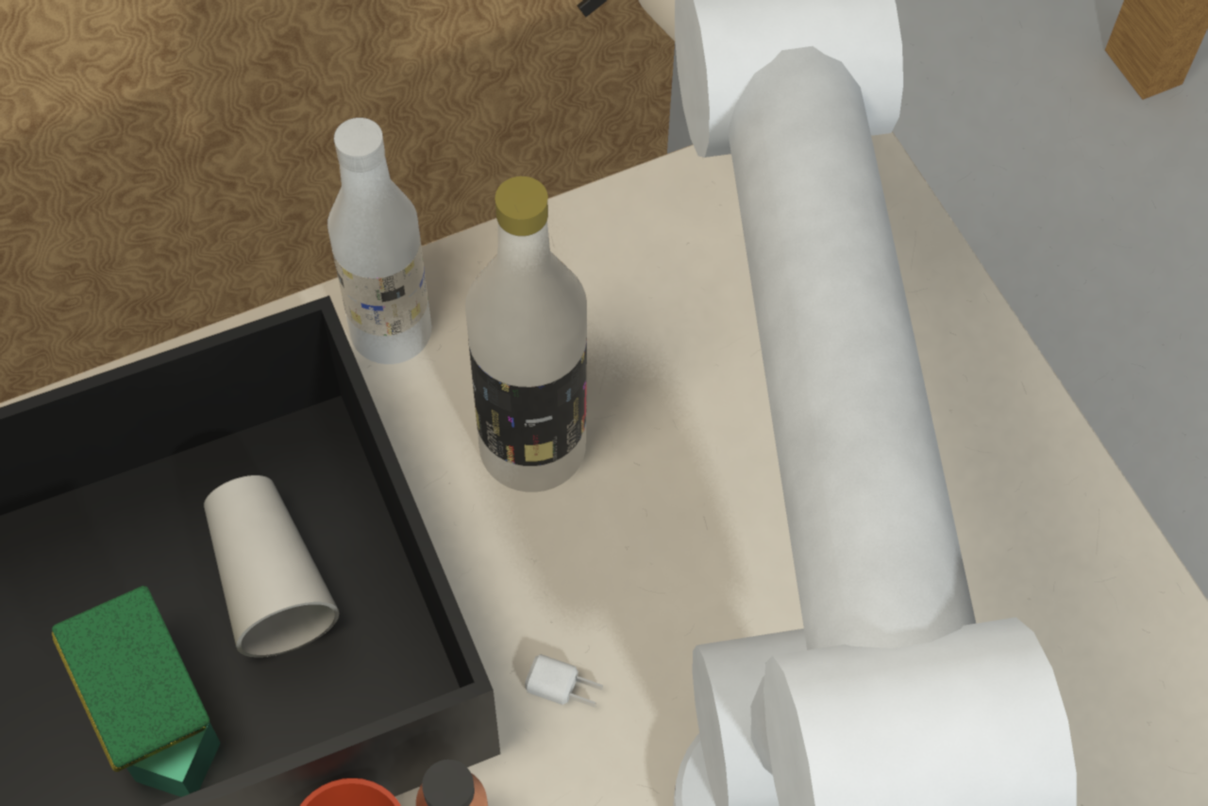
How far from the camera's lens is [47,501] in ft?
4.203

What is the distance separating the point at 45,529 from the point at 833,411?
2.156ft

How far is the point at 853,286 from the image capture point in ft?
2.883

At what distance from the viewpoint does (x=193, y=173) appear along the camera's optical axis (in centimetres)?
172.4

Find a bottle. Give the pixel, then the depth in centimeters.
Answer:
(377, 251), 121.7 centimeters

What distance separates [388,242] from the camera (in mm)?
1215

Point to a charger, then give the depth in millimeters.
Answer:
(556, 680), 1206 millimeters

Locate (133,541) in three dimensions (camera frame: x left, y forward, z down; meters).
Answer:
(0.323, 1.267, 0.095)

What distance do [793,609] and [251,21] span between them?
0.723 meters

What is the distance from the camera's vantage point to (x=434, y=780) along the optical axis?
1.074 m

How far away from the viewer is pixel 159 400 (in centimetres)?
123.6

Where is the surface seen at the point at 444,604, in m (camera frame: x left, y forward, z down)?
(0.097, 1.122, 0.123)

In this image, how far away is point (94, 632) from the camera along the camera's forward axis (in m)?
1.121

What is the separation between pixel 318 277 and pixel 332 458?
684mm

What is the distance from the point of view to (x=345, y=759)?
3.585ft

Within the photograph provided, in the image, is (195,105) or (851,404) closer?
(851,404)

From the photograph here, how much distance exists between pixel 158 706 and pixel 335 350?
0.262 m

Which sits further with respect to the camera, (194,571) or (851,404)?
(194,571)
